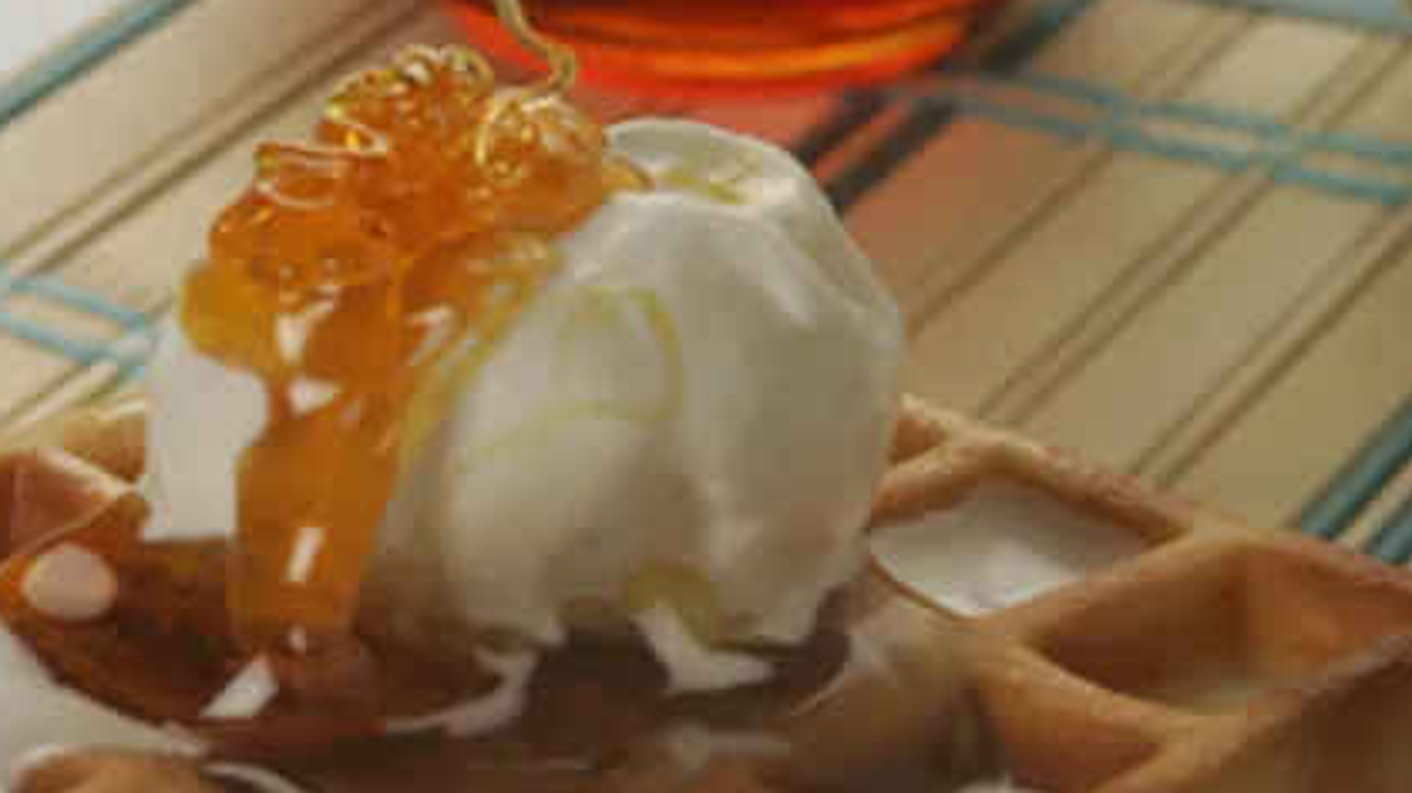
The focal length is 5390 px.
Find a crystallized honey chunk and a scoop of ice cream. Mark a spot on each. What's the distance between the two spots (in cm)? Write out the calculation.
Crystallized honey chunk: at (378, 304), depth ≈ 37.4 cm
Scoop of ice cream: at (626, 418), depth ≈ 37.3 cm
Difference across the image ≈ 1.9 cm
Depth difference = 37.4 − 37.3 = 0.1 cm
Straight-line distance = √(difference across the image² + depth difference²) = √(1.9² + 0.1²) = 1.9 cm
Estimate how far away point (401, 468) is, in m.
0.373
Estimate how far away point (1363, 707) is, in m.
0.389
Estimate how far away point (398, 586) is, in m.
0.383
